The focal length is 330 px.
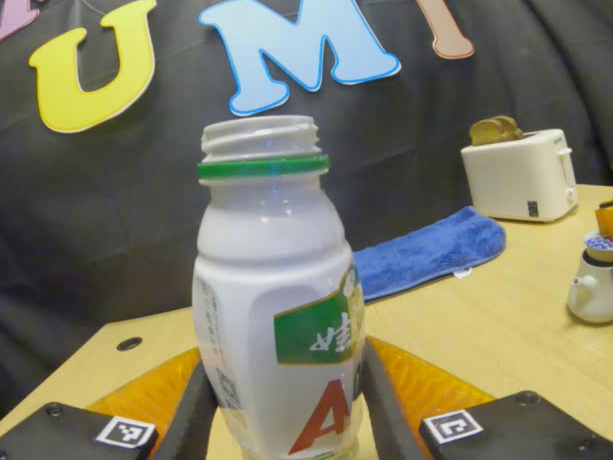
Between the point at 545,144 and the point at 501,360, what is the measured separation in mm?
462

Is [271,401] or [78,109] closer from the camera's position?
[271,401]

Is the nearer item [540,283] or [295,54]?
[540,283]

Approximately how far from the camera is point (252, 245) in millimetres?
85

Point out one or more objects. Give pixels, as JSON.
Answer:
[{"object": "teapot", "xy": [601, 288]}]

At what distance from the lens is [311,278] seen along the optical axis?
0.286ft

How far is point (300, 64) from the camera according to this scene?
58.3 cm

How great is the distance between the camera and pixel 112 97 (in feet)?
1.749

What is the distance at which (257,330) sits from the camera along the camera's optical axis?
0.283 feet

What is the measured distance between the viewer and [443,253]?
488 mm

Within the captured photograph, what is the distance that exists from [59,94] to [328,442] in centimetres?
82.7

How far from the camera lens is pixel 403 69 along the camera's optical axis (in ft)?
2.043

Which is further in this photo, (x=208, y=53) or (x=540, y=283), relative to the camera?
(x=208, y=53)

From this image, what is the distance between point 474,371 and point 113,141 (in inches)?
29.02

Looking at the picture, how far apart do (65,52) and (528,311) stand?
1044 mm

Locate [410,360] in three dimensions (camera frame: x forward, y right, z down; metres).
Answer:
(0.116, 0.043, 0.061)

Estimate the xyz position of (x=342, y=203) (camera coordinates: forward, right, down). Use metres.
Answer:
(0.652, 0.074, -0.061)

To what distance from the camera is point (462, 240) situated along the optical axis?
507 mm
